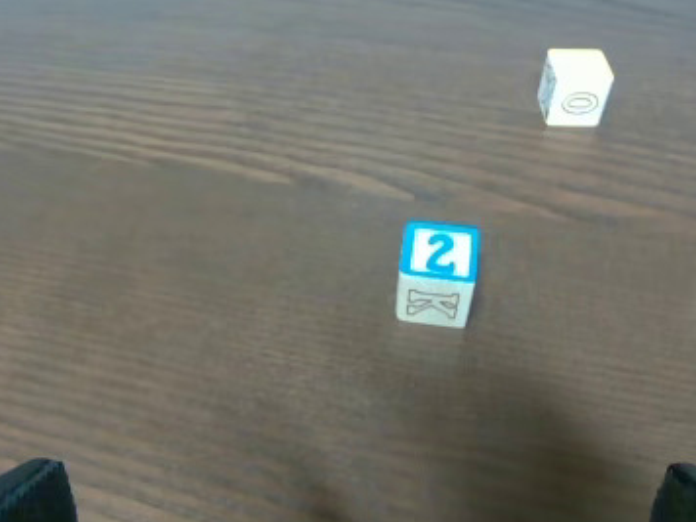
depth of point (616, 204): 311 mm.
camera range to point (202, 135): 350 mm.
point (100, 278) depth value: 283 mm.
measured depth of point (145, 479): 222 mm.
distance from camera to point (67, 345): 260 mm.
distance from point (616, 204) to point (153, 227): 225 mm.
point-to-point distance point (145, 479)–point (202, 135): 194 mm.
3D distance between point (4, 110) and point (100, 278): 155 mm.
